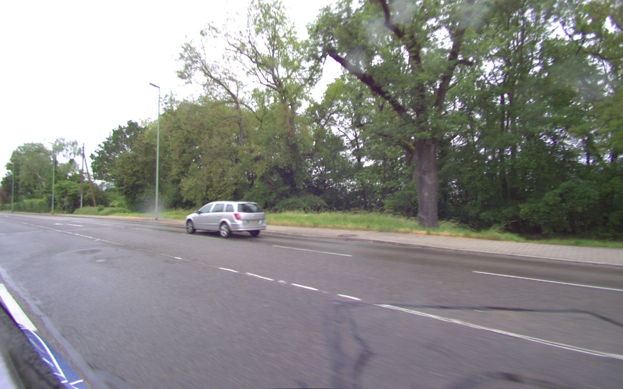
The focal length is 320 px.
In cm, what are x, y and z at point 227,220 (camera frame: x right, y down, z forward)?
(-310, 105, 1276)

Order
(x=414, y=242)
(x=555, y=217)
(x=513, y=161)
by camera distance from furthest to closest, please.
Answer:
(x=513, y=161) > (x=555, y=217) > (x=414, y=242)

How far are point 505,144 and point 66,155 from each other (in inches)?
2672

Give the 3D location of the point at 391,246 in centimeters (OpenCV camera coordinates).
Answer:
(283, 173, 1086)

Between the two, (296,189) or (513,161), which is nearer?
(513,161)

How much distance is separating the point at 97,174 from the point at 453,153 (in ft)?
162

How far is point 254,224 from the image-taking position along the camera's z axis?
12.2 metres

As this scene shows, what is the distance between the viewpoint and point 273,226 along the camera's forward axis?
42.4 feet

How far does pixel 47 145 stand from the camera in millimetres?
57174

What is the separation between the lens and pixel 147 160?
43.6m

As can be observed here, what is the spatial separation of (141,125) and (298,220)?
52.6 m

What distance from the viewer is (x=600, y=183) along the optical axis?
2304cm

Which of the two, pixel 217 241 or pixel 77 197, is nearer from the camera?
pixel 217 241

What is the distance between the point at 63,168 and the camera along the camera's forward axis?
5854cm

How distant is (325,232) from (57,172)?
60.1 meters

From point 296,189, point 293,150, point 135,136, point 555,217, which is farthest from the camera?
point 135,136

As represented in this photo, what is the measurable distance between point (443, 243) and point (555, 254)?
2971mm

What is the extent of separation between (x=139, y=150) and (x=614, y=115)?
155 feet

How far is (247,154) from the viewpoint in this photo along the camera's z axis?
28706 mm

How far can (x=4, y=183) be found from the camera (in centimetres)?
7049

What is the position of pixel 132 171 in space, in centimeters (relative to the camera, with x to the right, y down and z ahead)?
(-2314, -285, 4312)

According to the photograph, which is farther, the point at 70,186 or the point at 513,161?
the point at 70,186

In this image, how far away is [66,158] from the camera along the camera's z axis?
58.1m
